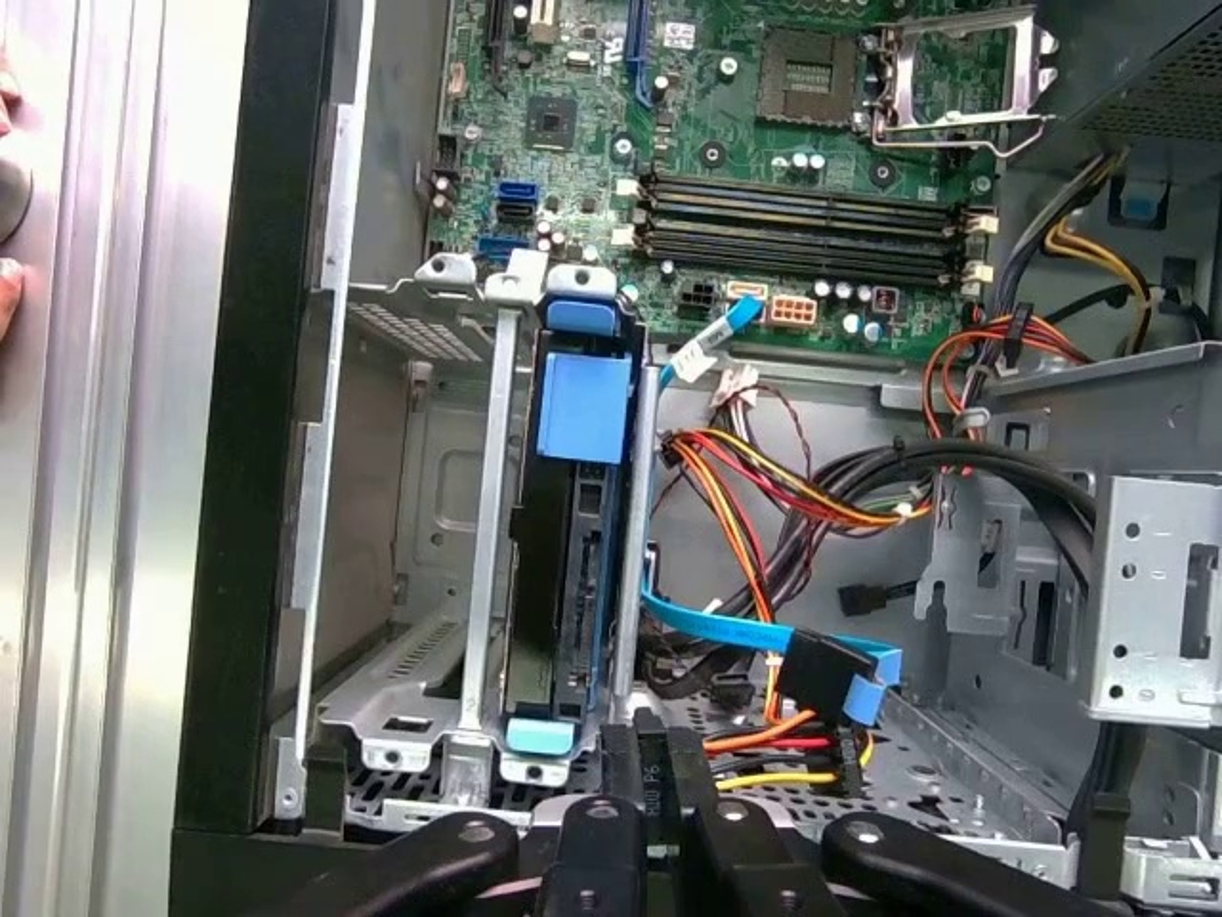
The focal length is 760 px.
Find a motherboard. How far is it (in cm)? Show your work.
Pixel: (680, 144)
Edge pixels: (434, 167), (994, 180)
Apparent size = √((994 − 434)² + (180 − 167)²) = 560 px
True size ≈ 24.2 cm
Depth = focal length × true size / apparent size = 760 × 24.2 / 560 = 32.8 cm
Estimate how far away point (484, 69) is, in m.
0.328
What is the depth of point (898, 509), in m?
0.284
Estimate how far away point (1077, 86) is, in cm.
28.8
